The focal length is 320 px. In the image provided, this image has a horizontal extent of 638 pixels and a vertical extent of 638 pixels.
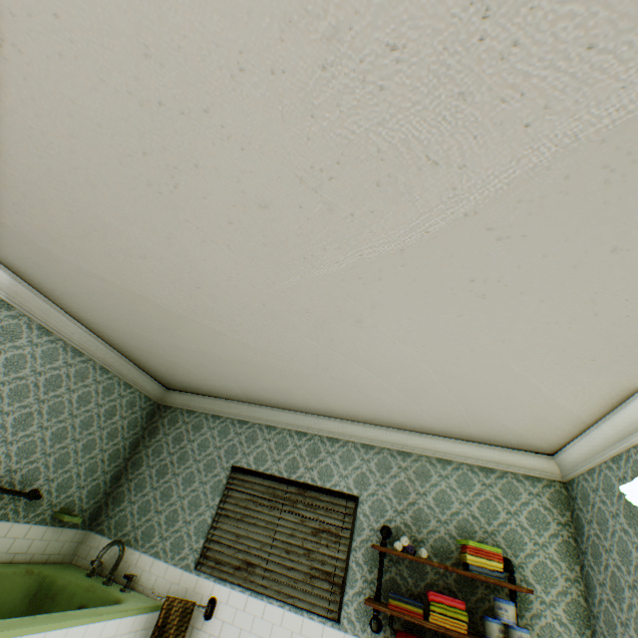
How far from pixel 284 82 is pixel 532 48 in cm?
85

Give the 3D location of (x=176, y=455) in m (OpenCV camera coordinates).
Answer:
(-2.05, 1.96, 4.60)

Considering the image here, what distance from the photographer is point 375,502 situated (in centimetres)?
373

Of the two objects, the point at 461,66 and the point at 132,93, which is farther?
the point at 132,93

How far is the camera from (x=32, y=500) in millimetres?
3553

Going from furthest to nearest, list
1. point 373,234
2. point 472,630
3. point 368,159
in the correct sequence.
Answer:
point 472,630 → point 373,234 → point 368,159

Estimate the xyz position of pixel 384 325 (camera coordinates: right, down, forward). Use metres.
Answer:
(0.49, 0.05, 2.38)

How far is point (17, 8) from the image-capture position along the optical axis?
1.27m

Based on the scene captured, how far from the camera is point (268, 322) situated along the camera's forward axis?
2.75 meters

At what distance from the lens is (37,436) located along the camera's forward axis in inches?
140

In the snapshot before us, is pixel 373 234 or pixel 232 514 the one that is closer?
pixel 373 234

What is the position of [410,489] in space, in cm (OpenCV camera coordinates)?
(107, 200, 374)

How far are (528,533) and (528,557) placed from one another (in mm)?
210

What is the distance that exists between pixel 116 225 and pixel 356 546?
387 cm

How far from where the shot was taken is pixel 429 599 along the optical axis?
285 centimetres

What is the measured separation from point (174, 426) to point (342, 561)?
301cm

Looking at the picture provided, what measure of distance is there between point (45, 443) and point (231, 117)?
4212mm

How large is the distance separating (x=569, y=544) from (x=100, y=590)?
4.99 meters

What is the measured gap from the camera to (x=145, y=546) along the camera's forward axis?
3.96 m

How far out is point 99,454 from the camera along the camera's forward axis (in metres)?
4.27

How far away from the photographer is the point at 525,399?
274 cm

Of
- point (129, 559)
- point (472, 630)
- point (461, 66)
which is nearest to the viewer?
point (461, 66)

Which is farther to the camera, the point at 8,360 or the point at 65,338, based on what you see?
the point at 65,338
